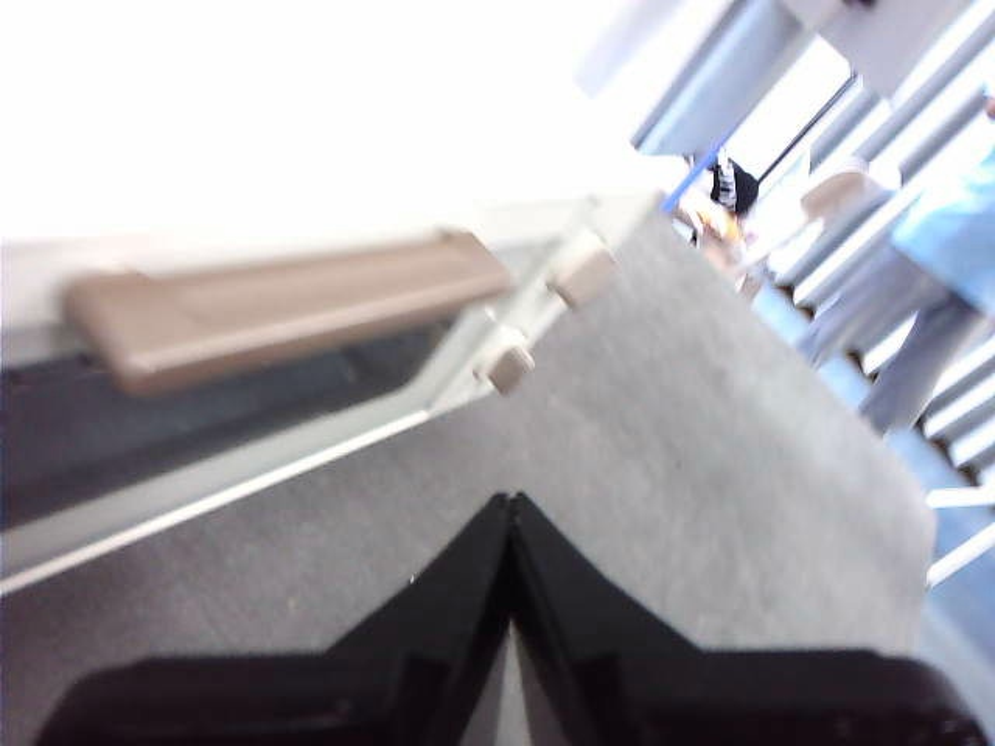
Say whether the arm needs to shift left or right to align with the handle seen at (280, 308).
left
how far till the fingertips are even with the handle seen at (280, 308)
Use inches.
about 3.0 in
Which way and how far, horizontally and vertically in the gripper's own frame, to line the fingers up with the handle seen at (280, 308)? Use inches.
2.4 in left and 0.9 in up
